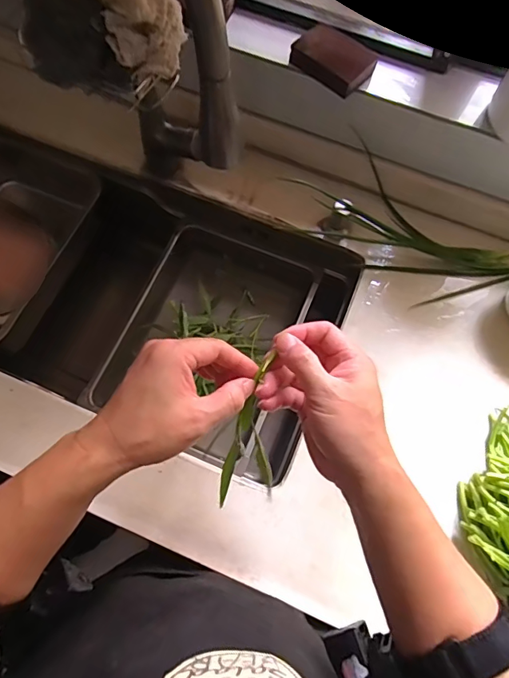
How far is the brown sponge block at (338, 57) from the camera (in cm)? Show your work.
Opposite edges: (299, 37), (367, 81)
Actual span ~ 10.6 cm
Span in pixels = sqrt((367 - 299)**2 + (81 - 37)**2) = 81 px
Focal length ~ 440 px
Depth = focal length * actual span / span in pixels = 440 * 10.6 / 81 = 57.6 cm
